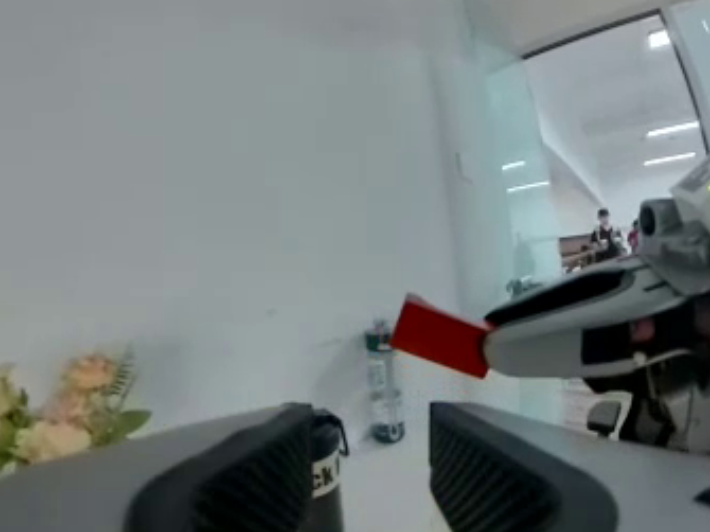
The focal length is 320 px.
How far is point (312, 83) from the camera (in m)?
0.628
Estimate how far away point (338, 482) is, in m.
0.350
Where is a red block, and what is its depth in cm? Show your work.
Location: (435, 335)
Endpoints: (396, 319), (481, 352)
Size in the image = sqrt((481 - 396)^2 + (352 - 319)^2) = 91 px
Actual size ≈ 5.2 cm
Distance from the camera = focal length * actual size / size in the image = 320 * 5.2 / 91 = 18.3 cm
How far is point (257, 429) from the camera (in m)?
0.086
